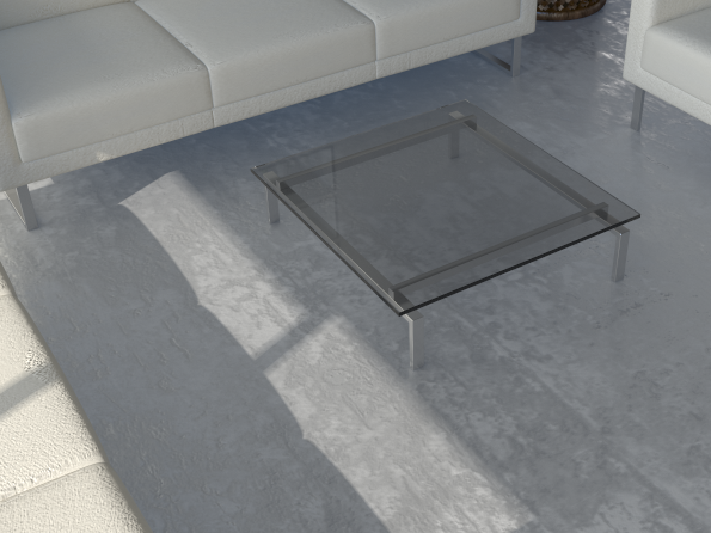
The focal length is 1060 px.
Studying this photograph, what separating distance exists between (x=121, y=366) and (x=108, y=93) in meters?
0.83

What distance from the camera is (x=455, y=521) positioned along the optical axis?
2146 mm

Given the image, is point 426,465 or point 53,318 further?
point 53,318

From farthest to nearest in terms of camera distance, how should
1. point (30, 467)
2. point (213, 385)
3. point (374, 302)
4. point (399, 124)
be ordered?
point (399, 124)
point (374, 302)
point (213, 385)
point (30, 467)

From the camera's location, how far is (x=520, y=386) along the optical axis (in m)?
2.46

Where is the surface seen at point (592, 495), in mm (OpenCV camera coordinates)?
(491, 474, 2185)

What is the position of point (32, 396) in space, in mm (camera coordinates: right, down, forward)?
(-588, 236, 1949)

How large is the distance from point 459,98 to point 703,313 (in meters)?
1.32

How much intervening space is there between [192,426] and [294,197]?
2.32 ft

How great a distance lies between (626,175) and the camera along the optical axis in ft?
10.5

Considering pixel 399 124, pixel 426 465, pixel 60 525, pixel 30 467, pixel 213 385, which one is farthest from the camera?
pixel 399 124

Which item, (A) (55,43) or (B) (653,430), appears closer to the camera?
(B) (653,430)

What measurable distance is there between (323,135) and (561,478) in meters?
1.61

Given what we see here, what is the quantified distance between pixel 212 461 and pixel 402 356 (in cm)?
53

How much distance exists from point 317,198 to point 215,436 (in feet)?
2.41

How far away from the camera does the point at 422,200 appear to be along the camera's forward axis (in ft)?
9.10

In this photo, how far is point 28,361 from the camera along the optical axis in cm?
203

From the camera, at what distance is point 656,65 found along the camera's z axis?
318 centimetres

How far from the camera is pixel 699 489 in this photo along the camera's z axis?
86.0 inches

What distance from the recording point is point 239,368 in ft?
8.38

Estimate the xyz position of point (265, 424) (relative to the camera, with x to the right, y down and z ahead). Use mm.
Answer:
(-202, 357, 2395)

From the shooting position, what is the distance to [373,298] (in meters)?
2.75

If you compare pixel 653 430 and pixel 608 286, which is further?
pixel 608 286
